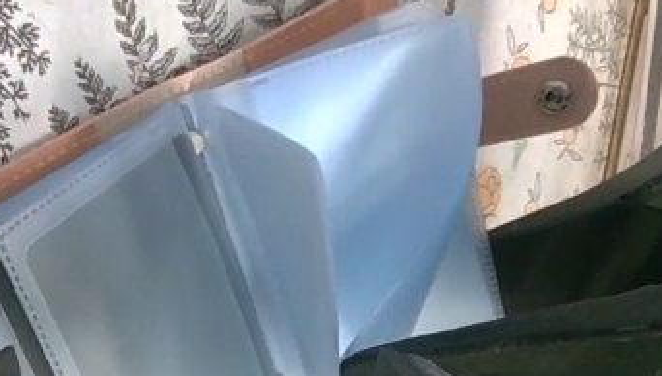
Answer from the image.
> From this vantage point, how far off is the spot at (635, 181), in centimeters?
Around 22.7 cm.
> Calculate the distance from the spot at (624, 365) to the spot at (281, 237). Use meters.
Somewhere around 0.076 m.
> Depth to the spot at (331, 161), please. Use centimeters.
19.5 cm.
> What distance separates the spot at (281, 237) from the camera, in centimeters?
About 19.1 cm.
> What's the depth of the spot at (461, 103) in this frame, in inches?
Depth: 8.4 in.
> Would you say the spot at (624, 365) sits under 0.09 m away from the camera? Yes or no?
No.
